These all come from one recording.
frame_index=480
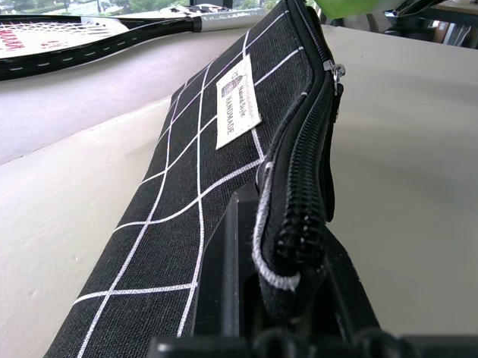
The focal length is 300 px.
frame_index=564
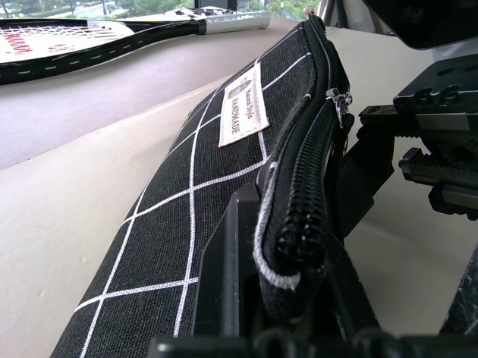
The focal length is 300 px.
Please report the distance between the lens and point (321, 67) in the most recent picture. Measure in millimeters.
114 millimetres
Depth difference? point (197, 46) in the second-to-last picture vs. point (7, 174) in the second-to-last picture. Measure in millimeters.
253 millimetres
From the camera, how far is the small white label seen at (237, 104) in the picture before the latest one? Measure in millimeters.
147 millimetres
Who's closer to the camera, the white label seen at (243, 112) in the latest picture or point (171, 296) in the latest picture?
point (171, 296) in the latest picture
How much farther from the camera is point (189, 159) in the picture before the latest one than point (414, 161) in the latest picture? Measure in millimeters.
34 millimetres
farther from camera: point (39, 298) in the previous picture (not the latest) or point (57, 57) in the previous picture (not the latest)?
point (57, 57) in the previous picture (not the latest)
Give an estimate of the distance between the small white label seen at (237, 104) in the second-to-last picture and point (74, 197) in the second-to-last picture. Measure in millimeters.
106 millimetres
